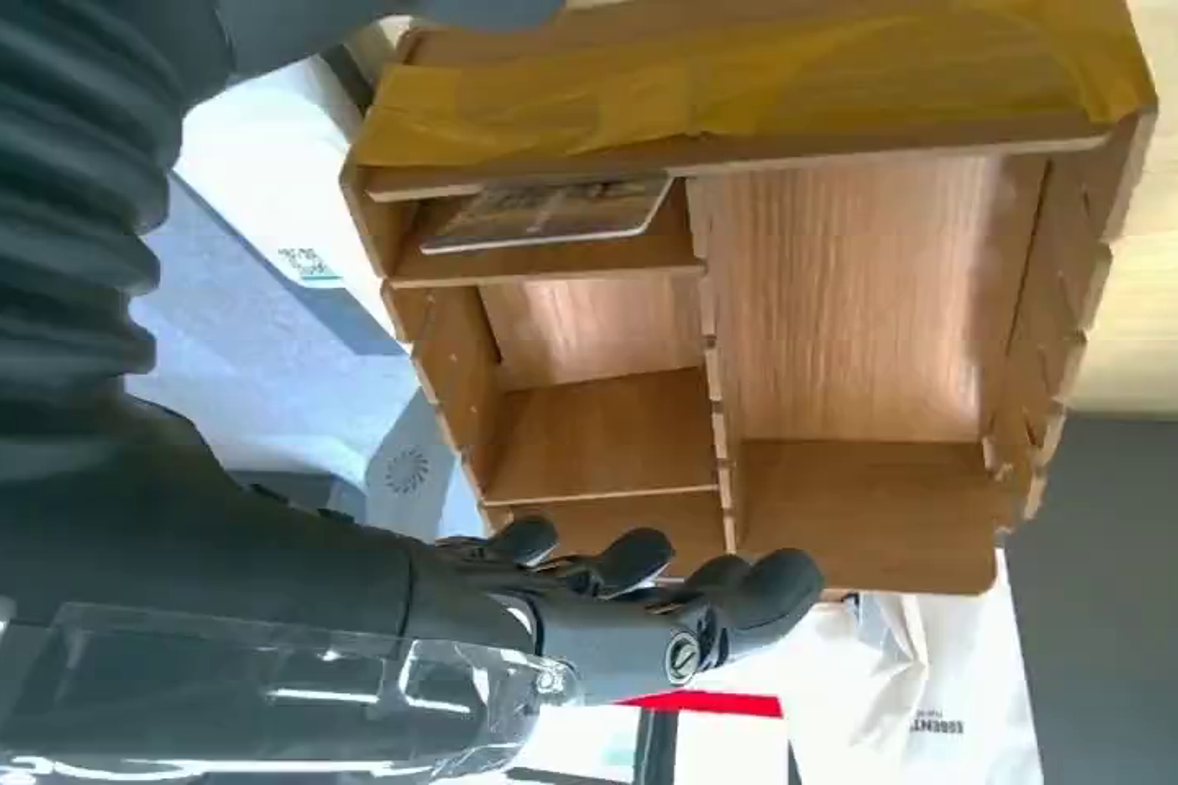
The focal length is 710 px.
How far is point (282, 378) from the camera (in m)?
2.334
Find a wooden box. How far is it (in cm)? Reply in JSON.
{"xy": [768, 376], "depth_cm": 27.4}
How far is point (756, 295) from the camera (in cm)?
25.2
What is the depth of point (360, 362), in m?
2.149
